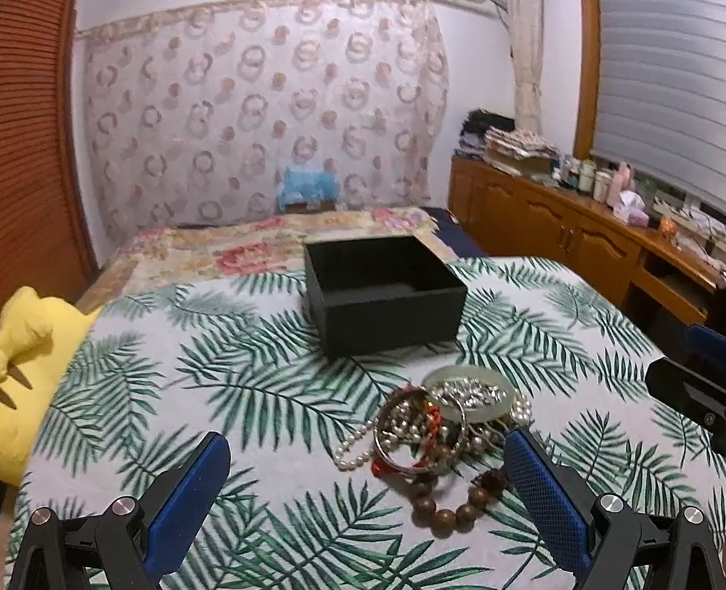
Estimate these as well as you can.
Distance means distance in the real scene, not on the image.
How far is the point at <340, 154> from the point at <286, 579>? Answer in a sentence.
=> The direct distance between the point at <340, 154> and the point at <286, 579> works out to 86.3 inches.
Which of these two is further from the camera: the point at <309, 280>, the point at <387, 89>? Answer in a sentence.
=> Between the point at <387, 89> and the point at <309, 280>, the one that lies farther from the camera is the point at <387, 89>.
Find the depth of the point at <204, 303>. Answer in a sentence.
=> The photo places the point at <204, 303> at a depth of 14.3 inches.
